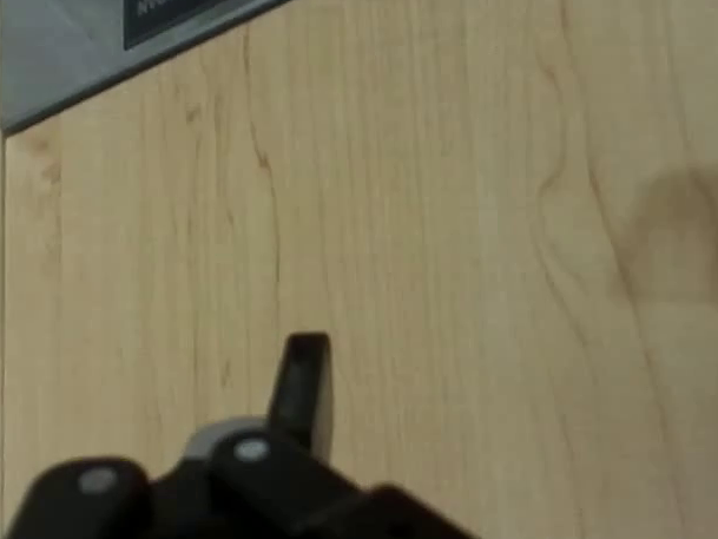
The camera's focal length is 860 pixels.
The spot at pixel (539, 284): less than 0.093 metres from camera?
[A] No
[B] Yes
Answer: [A] No
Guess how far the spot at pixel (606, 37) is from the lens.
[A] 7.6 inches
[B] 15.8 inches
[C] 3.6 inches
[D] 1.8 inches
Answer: [A] 7.6 inches
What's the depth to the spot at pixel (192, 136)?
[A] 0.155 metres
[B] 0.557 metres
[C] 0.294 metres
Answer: [C] 0.294 metres
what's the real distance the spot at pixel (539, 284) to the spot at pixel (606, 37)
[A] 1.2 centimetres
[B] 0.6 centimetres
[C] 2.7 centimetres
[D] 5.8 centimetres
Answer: [D] 5.8 centimetres
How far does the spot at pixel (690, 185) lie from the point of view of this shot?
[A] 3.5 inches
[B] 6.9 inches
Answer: [B] 6.9 inches
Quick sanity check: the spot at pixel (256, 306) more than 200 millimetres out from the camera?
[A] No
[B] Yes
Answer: [B] Yes
